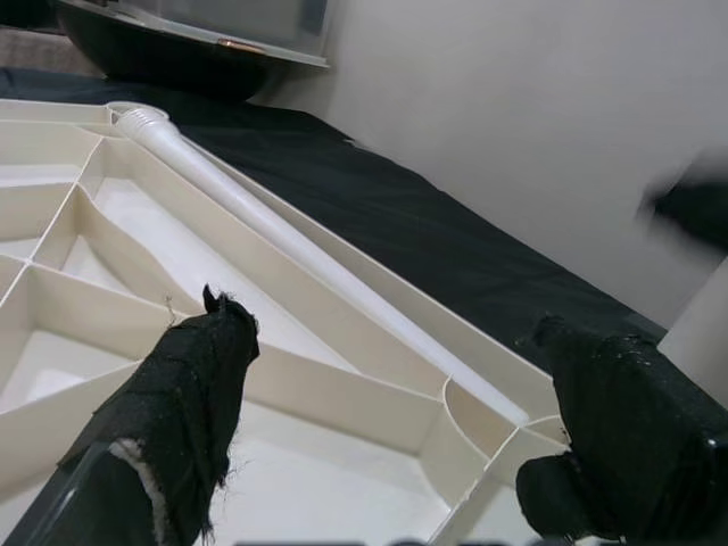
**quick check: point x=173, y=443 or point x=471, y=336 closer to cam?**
Point x=173, y=443.

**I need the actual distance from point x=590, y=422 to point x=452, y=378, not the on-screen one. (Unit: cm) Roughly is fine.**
14 cm.

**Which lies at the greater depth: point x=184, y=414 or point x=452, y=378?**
Point x=452, y=378.

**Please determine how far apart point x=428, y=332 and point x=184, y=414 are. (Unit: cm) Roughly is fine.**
21 cm.

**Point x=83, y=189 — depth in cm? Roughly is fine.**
27 cm.

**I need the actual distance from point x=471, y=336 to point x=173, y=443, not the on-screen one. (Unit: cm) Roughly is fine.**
21 cm.

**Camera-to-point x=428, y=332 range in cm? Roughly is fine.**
26 cm.

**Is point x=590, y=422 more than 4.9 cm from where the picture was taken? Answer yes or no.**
Yes.

